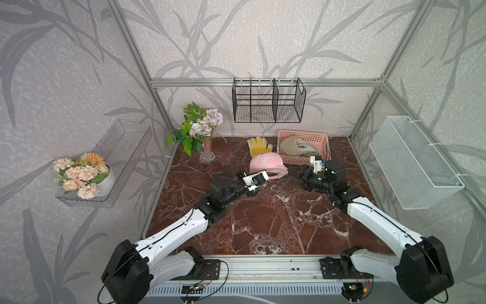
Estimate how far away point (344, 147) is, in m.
1.190
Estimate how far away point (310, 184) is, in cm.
71.3
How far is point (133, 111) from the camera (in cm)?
87.2
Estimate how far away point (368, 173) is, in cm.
110.6
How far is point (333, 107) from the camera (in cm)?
111.1
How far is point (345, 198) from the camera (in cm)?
58.9
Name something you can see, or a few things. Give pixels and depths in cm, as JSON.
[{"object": "pink glass vase", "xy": [207, 156], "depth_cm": 108.6}, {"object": "purple white flower bouquet", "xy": [199, 124], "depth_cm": 85.2}]
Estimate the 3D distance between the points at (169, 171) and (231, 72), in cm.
64.6
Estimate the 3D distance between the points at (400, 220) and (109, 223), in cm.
126.1
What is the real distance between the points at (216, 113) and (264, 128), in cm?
39.7
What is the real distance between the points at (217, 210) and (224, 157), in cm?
57.5
